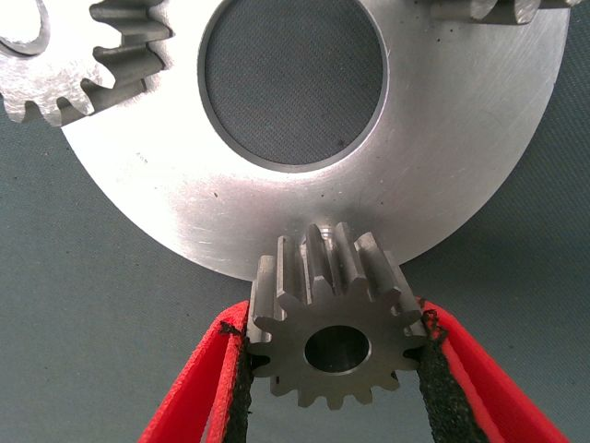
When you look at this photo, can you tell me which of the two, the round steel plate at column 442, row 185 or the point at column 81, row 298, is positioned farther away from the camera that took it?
the point at column 81, row 298
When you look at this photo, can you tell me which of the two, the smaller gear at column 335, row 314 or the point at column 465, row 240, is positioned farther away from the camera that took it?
the point at column 465, row 240
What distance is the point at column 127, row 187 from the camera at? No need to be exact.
11 centimetres
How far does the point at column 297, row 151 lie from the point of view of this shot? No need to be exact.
11 centimetres
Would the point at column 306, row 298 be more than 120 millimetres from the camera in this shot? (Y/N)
N
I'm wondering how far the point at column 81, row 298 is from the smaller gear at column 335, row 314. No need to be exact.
12 centimetres
